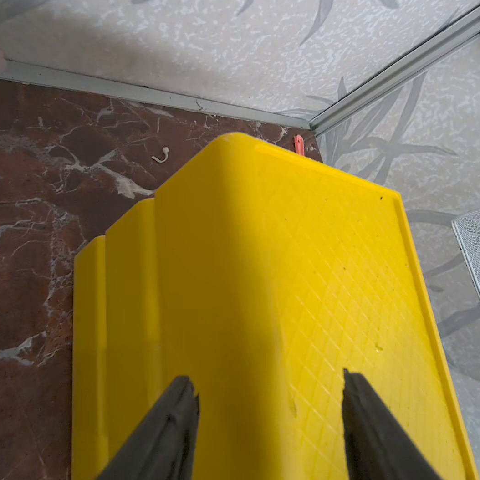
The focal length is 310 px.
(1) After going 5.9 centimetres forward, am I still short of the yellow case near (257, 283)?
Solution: No.
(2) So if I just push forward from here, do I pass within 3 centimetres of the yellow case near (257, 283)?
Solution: Yes.
